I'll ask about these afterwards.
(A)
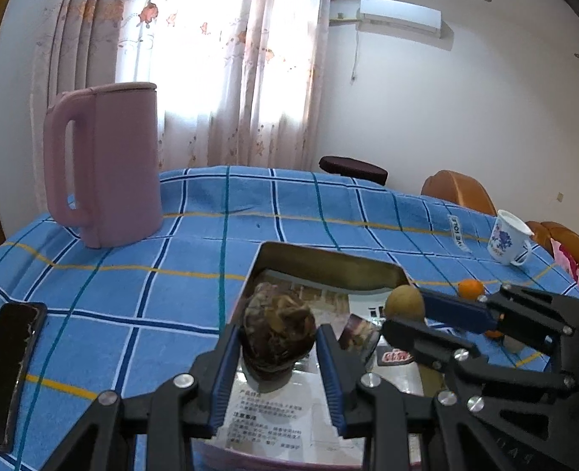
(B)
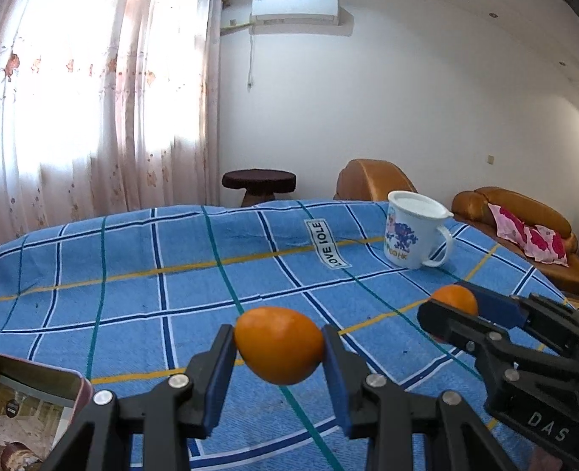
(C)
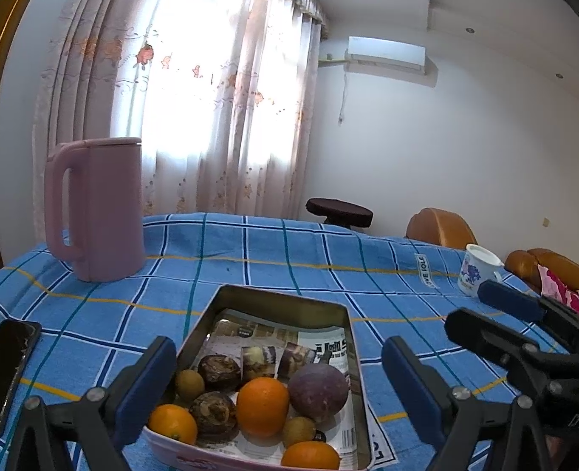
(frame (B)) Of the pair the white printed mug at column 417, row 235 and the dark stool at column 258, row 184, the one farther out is the dark stool.
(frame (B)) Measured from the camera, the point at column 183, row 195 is 195 cm away.
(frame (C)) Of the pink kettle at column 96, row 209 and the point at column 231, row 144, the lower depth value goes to the pink kettle at column 96, row 209.
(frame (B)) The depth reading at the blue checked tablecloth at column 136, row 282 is 27 cm.
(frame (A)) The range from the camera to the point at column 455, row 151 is 209 cm.
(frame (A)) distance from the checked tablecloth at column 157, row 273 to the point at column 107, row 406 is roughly 22 cm
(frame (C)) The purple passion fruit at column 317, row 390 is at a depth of 16 cm.
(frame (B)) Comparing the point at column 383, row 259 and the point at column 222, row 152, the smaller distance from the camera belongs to the point at column 383, row 259.
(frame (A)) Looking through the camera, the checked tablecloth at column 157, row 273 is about 25 cm away.
